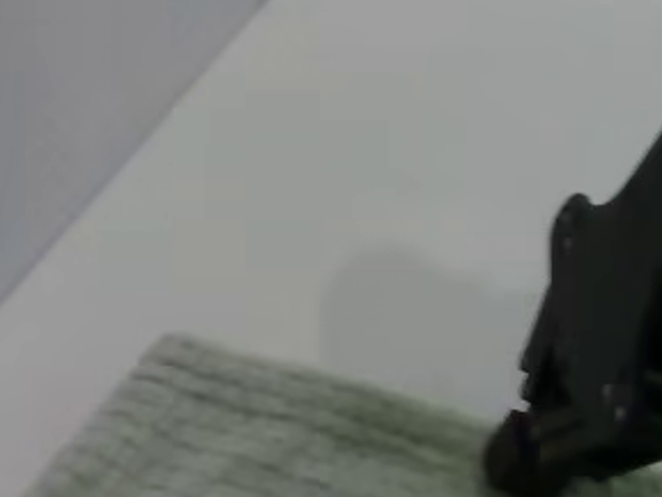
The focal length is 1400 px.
Operator: Which object, the point at (449, 277) or the point at (325, 65), has more distance to the camera?
[A] the point at (325, 65)
[B] the point at (449, 277)
Robot: A
Operator: How far from the point at (325, 65) is the point at (219, 219)?
[A] 10.6cm
[B] 4.8cm
[C] 50.7cm
[D] 23.1cm
Robot: A
Operator: i need the depth for the point at (504, 148)
[A] 33.6cm
[B] 54.2cm
Robot: B
Operator: how far apart the point at (449, 277) and the point at (60, 10)
[A] 17.5cm
[B] 27.2cm
Robot: A
Operator: The point at (302, 413) or the point at (219, 219), farther from camera?
[A] the point at (219, 219)
[B] the point at (302, 413)
Robot: A
